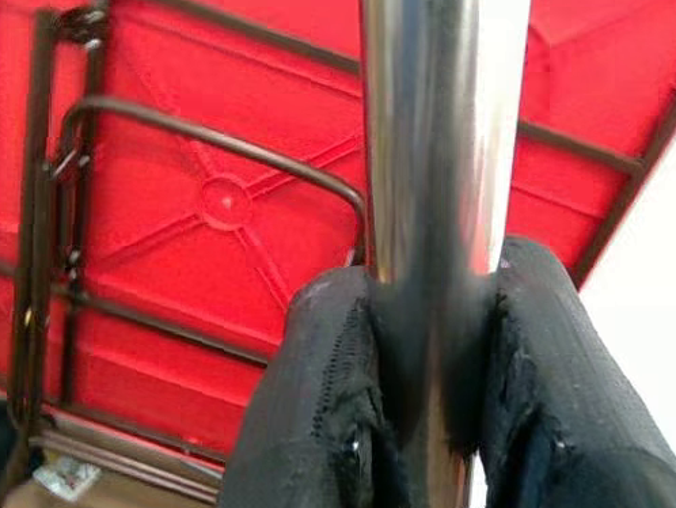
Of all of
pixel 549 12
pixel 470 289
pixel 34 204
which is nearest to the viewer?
pixel 470 289

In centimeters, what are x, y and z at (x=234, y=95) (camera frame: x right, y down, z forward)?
(-11.2, -17.1, 59.7)

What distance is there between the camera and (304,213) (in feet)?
2.126

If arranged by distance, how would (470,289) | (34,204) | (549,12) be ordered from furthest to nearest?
(34,204), (549,12), (470,289)

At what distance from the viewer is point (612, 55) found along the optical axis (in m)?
0.527

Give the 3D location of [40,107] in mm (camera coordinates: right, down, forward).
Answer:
(-305, -150, 572)

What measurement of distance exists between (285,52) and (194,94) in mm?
112

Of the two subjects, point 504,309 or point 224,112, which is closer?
point 504,309

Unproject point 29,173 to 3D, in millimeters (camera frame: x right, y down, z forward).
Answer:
(-333, -87, 605)

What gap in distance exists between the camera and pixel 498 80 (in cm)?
6.3

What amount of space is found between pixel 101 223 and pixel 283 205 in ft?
0.778

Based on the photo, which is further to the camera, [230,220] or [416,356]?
[230,220]

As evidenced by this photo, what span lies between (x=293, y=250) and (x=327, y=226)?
5.5cm

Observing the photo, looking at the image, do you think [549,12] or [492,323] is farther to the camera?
[549,12]

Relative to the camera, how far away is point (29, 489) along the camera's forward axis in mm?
911

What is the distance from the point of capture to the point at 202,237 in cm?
68.3

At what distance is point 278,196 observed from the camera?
2.107ft

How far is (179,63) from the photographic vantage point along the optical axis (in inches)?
23.20

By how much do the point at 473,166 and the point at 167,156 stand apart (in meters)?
0.623

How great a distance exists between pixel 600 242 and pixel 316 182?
1.082 feet

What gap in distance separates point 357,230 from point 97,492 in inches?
25.98

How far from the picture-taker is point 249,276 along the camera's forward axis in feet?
2.293

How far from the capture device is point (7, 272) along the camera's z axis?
75.5 centimetres
